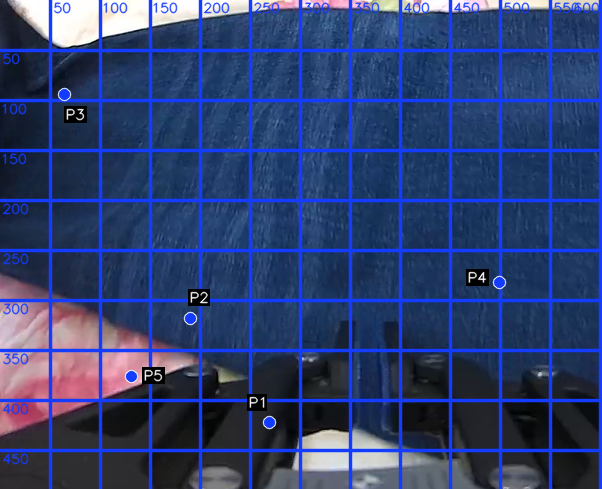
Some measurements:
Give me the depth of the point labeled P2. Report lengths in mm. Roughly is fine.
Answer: 186 mm
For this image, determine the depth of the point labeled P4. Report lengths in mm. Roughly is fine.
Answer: 150 mm
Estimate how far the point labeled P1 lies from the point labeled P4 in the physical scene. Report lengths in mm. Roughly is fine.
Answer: 102 mm
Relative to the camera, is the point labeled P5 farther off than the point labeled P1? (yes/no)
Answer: yes
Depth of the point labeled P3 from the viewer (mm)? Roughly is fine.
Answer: 278 mm
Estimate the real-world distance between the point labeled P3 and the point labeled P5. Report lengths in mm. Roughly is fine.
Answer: 186 mm
